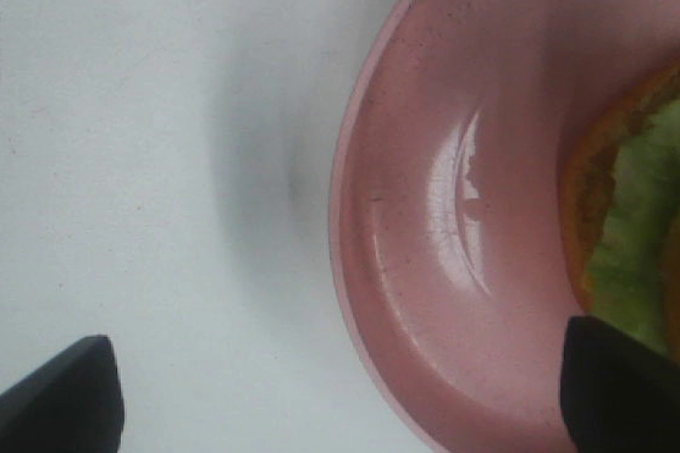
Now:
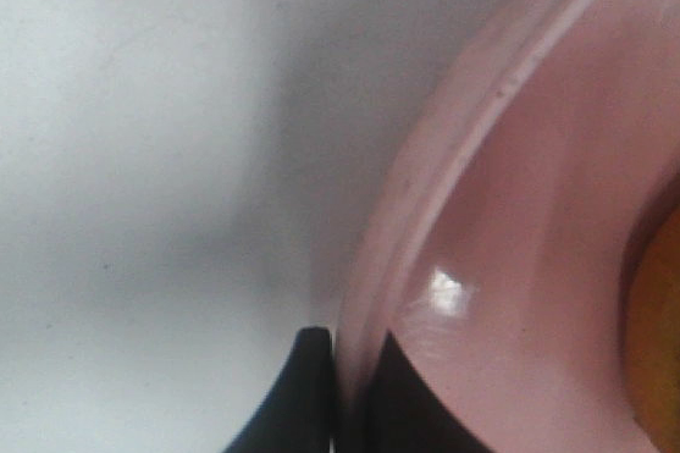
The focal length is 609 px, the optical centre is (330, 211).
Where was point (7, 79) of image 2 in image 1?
[60, 105]
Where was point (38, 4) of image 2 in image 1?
[72, 60]
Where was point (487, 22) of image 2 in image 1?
[349, 28]
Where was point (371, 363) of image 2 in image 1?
on the gripper
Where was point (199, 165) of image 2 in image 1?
[177, 145]
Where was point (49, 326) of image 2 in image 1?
[101, 258]
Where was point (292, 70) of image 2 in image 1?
[224, 77]
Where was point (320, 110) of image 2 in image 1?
[248, 101]
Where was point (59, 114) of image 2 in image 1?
[90, 122]
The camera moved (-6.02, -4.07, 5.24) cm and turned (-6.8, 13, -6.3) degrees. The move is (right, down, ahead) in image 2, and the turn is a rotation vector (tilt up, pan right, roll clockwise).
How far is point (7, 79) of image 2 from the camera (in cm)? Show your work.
Same point in image 1: (60, 105)
Lens distortion: small
Without the rotation = (60, 105) rotated by (6.8, -13, 6.3) degrees = (-120, -36)
Parallax in x = -120 - 7 = -127 px
Pixels from centre = -120 - 330 = -450 px
Depth = (focal length · move right - pixels from centre · move ahead) / parallax = (609 · (-6.02) - (-450) · 5.24) / (-127) = (-3666.18 - (-2358)) / (-127) = -1308.18 / (-127) = 10.3 cm
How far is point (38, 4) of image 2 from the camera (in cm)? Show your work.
Same point in image 1: (72, 60)
Lens distortion: small
Without the rotation = (72, 60) rotated by (6.8, -13, 6.3) degrees = (-101, -88)
Parallax in x = -101 - 38 = -139 px
Pixels from centre = -101 - 330 = -431 px
Depth = (focal length · move right - pixels from centre · move ahead) / parallax = (609 · (-6.02) - (-431) · 5.24) / (-139) = (-3666.18 - (-2258.44)) / (-139) = -1407.74 / (-139) = 10.1 cm
